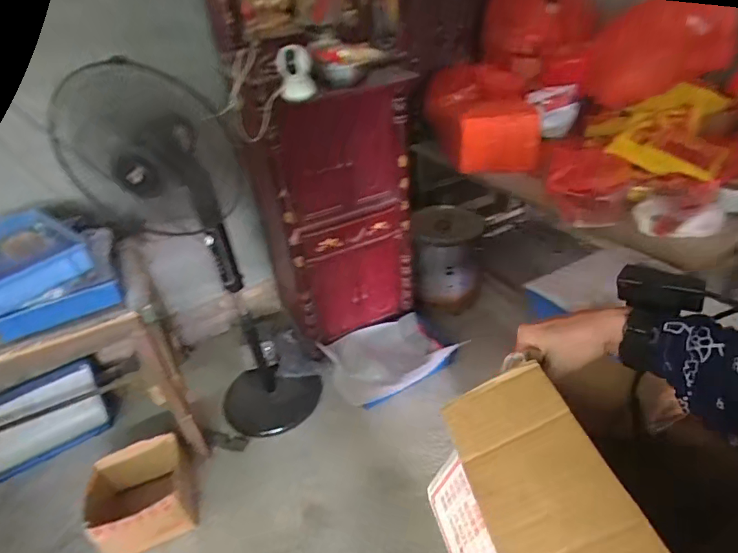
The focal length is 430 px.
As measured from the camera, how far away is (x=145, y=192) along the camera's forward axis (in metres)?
1.02

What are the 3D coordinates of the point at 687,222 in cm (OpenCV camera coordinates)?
(84.1, -14.3, 114.4)

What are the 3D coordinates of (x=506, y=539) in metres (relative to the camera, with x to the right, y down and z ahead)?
(0.109, 0.208, 0.343)

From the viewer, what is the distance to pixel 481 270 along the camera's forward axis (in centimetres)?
202.9

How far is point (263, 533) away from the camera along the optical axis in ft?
4.04

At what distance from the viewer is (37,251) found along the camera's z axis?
4.122 feet

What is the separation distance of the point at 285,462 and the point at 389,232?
0.92m

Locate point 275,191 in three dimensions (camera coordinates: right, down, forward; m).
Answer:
(-0.329, -0.299, 1.523)

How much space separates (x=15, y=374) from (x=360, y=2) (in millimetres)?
1887

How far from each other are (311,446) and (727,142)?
1.64m

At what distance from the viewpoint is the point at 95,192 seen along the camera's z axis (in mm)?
1211

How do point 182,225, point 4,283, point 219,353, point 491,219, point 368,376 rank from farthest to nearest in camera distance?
point 491,219 > point 219,353 > point 368,376 > point 182,225 > point 4,283

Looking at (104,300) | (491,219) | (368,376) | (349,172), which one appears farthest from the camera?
(491,219)

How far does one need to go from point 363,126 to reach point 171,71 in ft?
1.95

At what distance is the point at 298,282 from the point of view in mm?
1599

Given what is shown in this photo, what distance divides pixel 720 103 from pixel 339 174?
121.7cm

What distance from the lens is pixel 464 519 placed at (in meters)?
0.46

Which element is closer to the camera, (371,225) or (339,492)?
(339,492)

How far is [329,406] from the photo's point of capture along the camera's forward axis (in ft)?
5.30

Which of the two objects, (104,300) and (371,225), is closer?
(104,300)

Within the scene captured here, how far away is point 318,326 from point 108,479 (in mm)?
851

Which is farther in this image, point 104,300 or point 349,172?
point 349,172

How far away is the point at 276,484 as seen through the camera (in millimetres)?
1349
